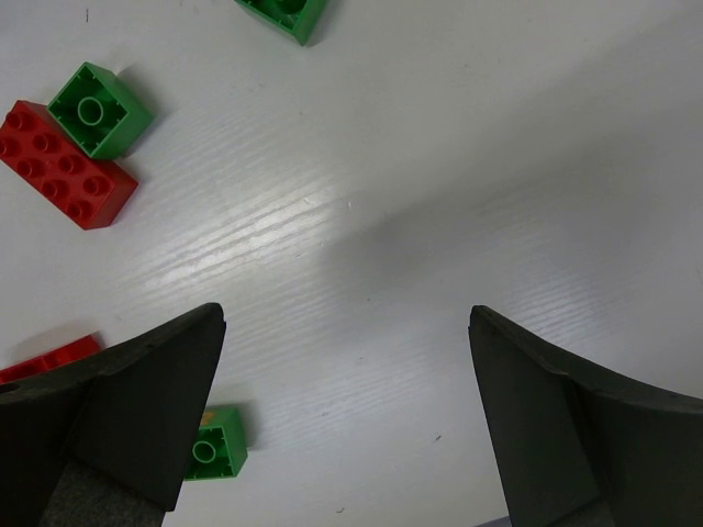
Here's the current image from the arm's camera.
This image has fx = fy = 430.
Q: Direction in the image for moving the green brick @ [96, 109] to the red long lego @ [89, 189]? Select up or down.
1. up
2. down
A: 2.
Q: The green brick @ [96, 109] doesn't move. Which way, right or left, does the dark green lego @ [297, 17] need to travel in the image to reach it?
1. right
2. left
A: 2.
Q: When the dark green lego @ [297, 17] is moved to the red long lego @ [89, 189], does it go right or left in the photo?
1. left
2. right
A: 1.
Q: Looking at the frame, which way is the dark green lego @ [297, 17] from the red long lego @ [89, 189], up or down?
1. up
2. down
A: 1.
